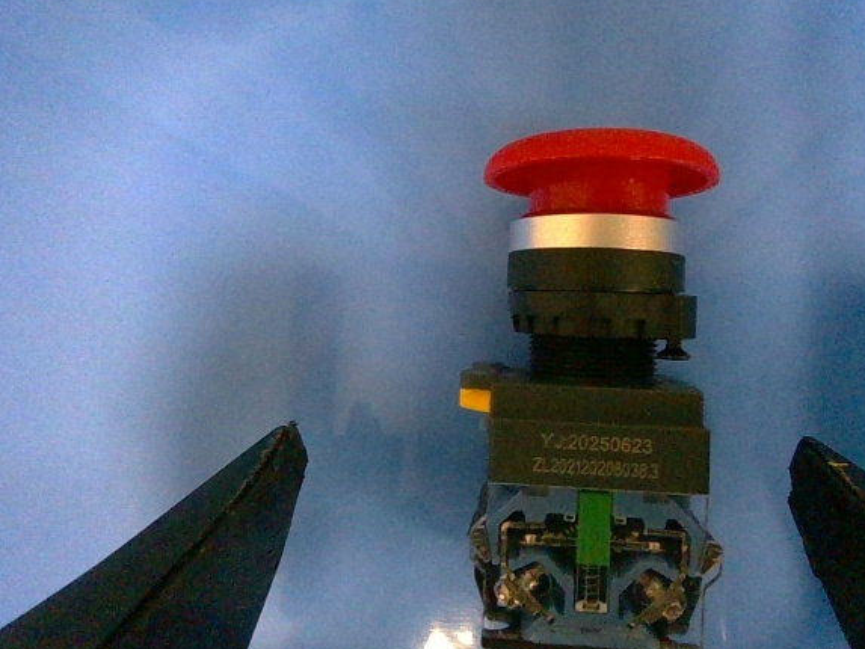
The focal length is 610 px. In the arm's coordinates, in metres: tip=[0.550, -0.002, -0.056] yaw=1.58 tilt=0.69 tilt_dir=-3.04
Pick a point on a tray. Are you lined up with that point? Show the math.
Tray: pixel (228, 234)
Where the gripper would land if it went straight down: (535, 431)
Offset right in the image ≈ -0.064 m
Offset up in the image ≈ 0.038 m
Image right, in the arm's axes = (cos(yaw), sin(yaw)) = (cos(1.58), sin(1.58)) = (-0.009, 1.000)
Image up, in the arm's axes = (-sin(yaw), cos(yaw)) = (-1.000, -0.009)
Move = offset right · image right + offset up · image up = -0.064 · (-0.009, 1.000) + 0.038 · (-1.000, -0.009) = (-0.037, -0.064) m
Goal = tip + move = (0.550, -0.002) + (-0.037, -0.064) = (0.513, -0.066) m
Distance to move = √((-0.037)² + (-0.064)²) = 0.074 m
Lined up (within 0.02 m)? 0.074 ≥ 0.02, so no
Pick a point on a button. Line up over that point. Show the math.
Button: pixel (601, 311)
Where the gripper would land if it went straight down: (535, 431)
Offset right in the image ≈ 0.009 m
Offset up in the image ≈ 0.018 m
Image right, in the arm's axes = (cos(yaw), sin(yaw)) = (cos(1.58), sin(1.58)) = (-0.009, 1.000)
Image up, in the arm's axes = (-sin(yaw), cos(yaw)) = (-1.000, -0.009)
Move = offset right · image right + offset up · image up = 0.009 · (-0.009, 1.000) + 0.018 · (-1.000, -0.009) = (-0.018, 0.009) m
Goal = tip + move = (0.550, -0.002) + (-0.018, 0.009) = (0.532, 0.007) m
Distance to move = √((-0.018)² + 0.009²) = 0.02012 m
Lined up to begin with (within 0.02 m)? 0.02012 ≥ 0.02, so no
